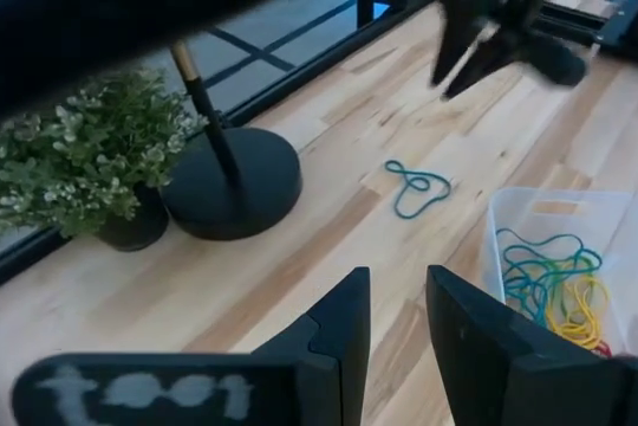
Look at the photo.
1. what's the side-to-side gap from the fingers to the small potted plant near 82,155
left 20 cm
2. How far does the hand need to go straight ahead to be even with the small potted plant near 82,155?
roughly 15 cm
